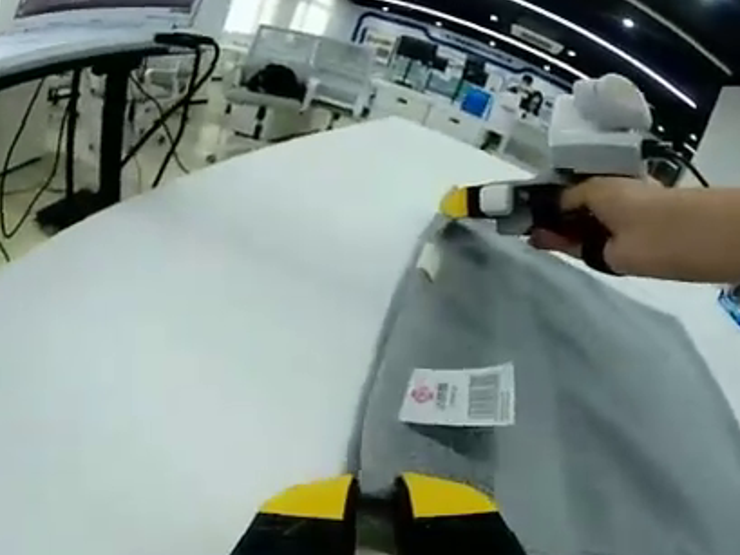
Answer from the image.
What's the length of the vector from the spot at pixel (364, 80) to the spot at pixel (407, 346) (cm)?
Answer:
about 276.9 cm
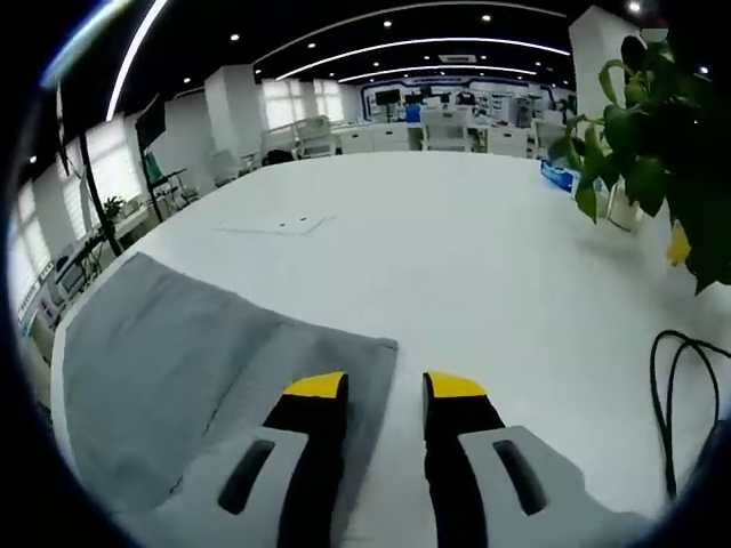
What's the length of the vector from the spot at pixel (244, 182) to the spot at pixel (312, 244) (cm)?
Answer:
about 69.6 cm
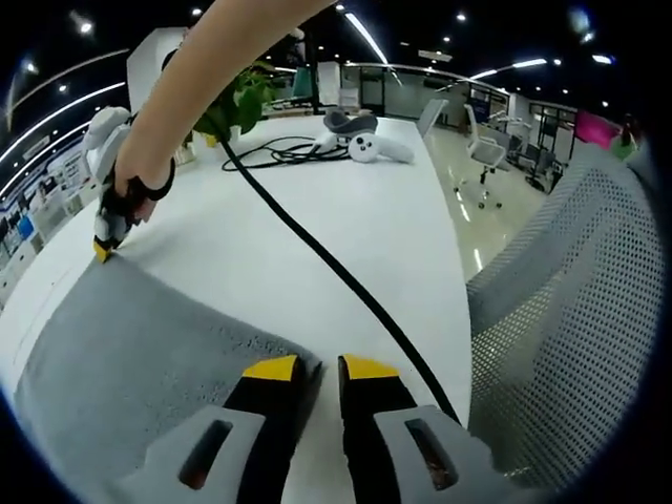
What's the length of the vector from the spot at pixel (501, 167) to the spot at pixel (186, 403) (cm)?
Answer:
about 266.2 cm
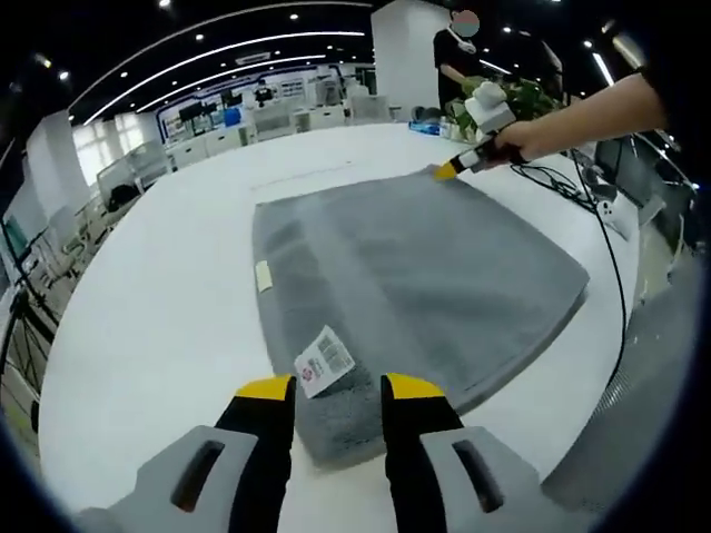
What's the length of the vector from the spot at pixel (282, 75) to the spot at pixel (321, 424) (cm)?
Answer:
about 662.2 cm
